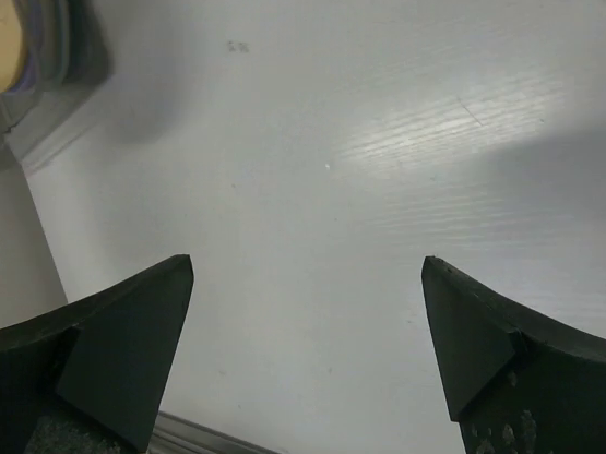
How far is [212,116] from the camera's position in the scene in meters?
0.371

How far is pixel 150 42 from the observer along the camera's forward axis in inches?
15.73

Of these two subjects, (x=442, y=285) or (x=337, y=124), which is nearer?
(x=442, y=285)

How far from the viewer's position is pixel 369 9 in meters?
0.252

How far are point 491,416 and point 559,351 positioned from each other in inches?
1.09

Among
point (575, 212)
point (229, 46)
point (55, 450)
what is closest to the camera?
point (55, 450)

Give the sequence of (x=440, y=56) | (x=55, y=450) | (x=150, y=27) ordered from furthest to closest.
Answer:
(x=150, y=27), (x=440, y=56), (x=55, y=450)

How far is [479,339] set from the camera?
0.307 ft

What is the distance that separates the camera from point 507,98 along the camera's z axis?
0.217m

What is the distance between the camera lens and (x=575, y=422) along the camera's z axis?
0.193ft

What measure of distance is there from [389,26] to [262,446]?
1.407 ft

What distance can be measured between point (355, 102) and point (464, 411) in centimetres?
21.4

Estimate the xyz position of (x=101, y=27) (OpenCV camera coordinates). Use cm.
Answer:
(-21.1, -20.9, 44.6)

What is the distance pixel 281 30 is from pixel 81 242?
477 millimetres

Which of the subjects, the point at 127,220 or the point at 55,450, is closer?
the point at 55,450

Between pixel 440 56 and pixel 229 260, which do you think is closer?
pixel 440 56

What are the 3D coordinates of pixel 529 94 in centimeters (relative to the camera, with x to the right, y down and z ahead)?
(11.5, -6.8, 21.0)

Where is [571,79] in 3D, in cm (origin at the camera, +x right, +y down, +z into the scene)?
(12.9, -7.1, 19.6)

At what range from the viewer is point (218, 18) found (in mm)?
335

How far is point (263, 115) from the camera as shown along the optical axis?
33.3 centimetres

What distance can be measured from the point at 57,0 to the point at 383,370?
47.6 cm

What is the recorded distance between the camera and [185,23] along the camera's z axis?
36.2 centimetres

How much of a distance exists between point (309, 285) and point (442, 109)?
17.6 cm
